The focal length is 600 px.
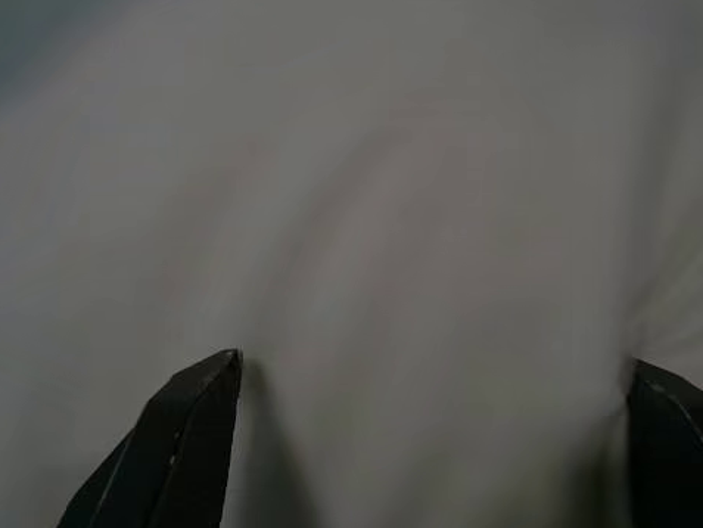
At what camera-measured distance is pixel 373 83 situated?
13.5 cm

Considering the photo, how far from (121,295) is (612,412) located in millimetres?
100

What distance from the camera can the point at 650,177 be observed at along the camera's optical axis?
11.5 centimetres

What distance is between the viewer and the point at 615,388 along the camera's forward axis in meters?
0.104

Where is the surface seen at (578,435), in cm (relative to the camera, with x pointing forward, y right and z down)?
(10.1, 4.0, 3.0)

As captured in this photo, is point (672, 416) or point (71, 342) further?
point (71, 342)

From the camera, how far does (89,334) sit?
0.125 meters

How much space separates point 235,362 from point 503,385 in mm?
49

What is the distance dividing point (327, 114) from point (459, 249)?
0.147 feet

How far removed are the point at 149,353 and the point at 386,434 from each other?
0.173 ft

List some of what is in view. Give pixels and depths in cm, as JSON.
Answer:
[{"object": "white pillow cloth", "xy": [432, 282], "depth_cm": 11.3}]

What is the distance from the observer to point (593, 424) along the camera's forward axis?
0.102 meters

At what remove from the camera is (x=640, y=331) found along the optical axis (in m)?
0.107

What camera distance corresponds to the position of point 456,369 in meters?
0.108

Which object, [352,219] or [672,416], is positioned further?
[352,219]

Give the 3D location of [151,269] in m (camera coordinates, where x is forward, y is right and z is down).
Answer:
(0.128, -0.043, 0.001)

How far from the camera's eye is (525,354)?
0.348 ft
